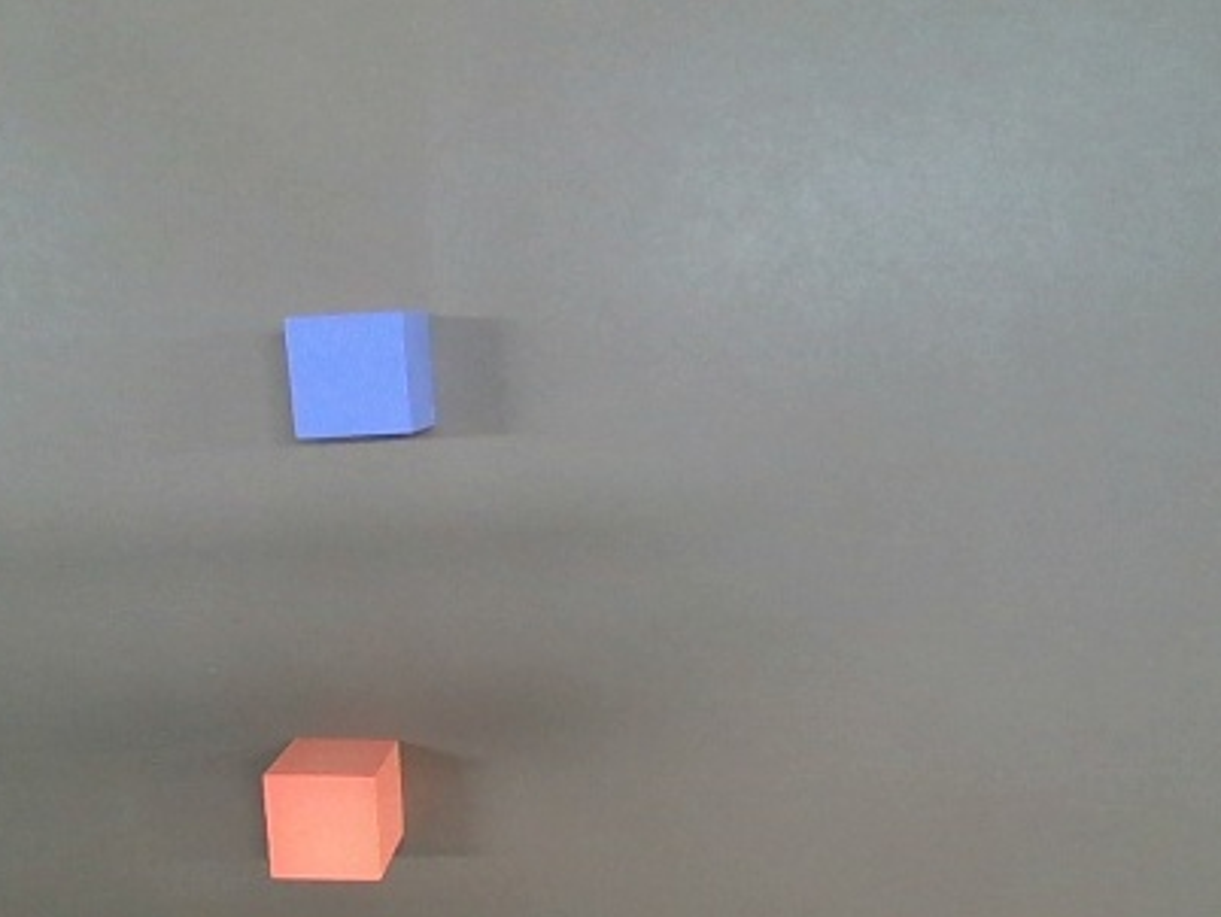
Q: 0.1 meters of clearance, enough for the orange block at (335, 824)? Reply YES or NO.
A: YES.
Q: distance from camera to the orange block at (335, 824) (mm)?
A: The camera is 634 millimeters from the orange block at (335, 824).
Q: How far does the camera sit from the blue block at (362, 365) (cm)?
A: I'd estimate 57.3 centimeters.
